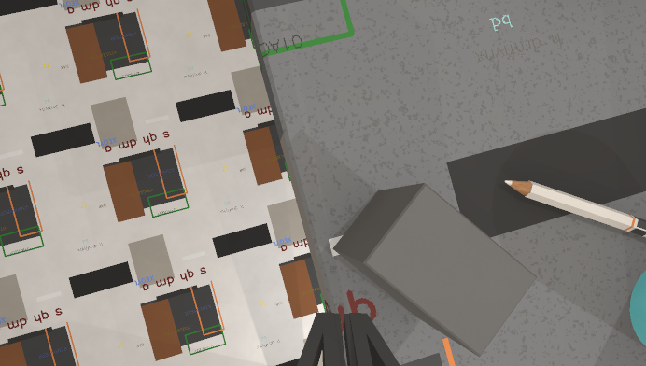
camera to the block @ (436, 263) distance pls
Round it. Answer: The block @ (436, 263) has a depth from the camera of 0.16 meters.
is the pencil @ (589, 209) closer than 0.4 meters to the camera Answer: Yes.
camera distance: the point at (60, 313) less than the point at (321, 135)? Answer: No.
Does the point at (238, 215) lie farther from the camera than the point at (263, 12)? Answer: Yes.
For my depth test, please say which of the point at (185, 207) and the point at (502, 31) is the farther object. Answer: In this photo, of the point at (185, 207) and the point at (502, 31), the more distant one is the point at (185, 207).
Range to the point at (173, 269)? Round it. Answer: The z-distance from the camera to the point at (173, 269) is 1.05 meters.
